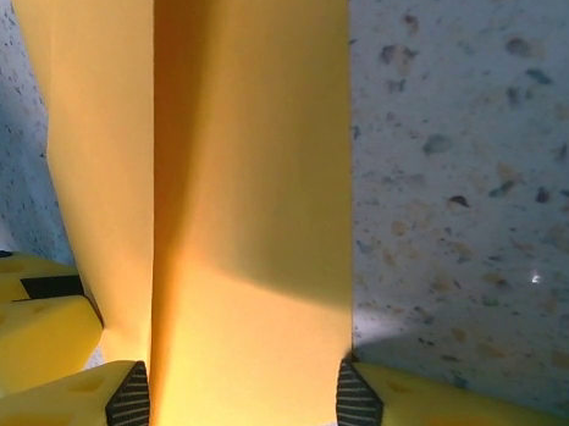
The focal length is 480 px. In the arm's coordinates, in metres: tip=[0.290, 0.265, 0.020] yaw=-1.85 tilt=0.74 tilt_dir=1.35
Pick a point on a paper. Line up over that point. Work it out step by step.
Paper: at (241, 296)
Spot straight below the gripper: (284, 347)
Offset right in the image ≈ -0.012 m
Offset up in the image ≈ 0.008 m
Image right, in the arm's axes = (cos(yaw), sin(yaw)) = (cos(-1.85), sin(-1.85)) = (-0.276, -0.961)
Image up, in the arm's axes = (-sin(yaw), cos(yaw)) = (0.961, -0.276)
Move = offset right × image right + offset up × image up = -0.012 × (-0.276, -0.961) + 0.008 × (0.961, -0.276) = (0.011, 0.009) m
New position = tip + move = (0.290, 0.265) + (0.011, 0.009) = (0.301, 0.274) m
Distance to move = √(0.011² + 0.009²) = 0.014 m
Lined up already (within 0.02 m)? 0.014 < 0.02, so yes
